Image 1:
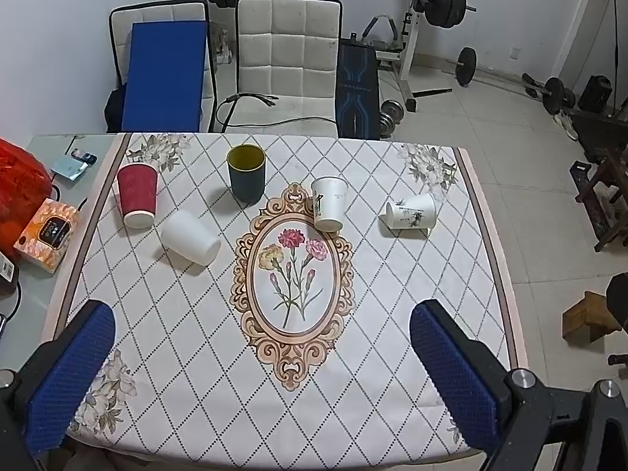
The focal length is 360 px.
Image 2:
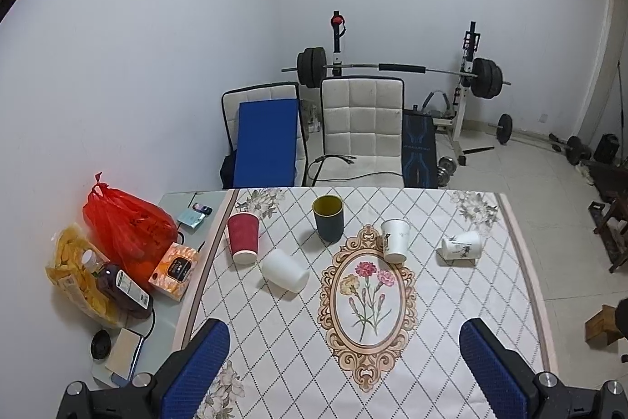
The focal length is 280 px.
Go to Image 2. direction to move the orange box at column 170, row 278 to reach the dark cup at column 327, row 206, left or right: right
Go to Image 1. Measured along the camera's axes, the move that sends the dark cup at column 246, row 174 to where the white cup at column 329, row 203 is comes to 15.0 cm right, 5.3 cm down and 0.0 cm forward.
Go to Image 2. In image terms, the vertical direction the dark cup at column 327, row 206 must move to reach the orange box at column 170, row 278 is down.
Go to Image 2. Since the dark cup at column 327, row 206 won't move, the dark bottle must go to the right in the image to meet it.
